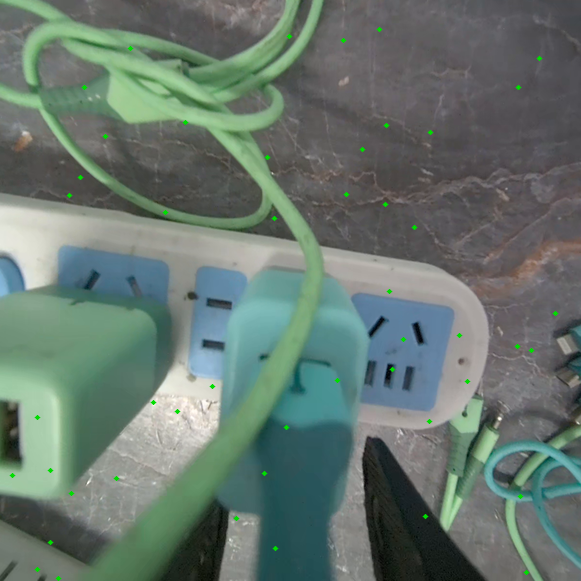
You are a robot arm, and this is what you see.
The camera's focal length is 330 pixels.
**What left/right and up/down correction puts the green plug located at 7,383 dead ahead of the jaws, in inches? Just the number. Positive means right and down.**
[-2.0, -1.8]

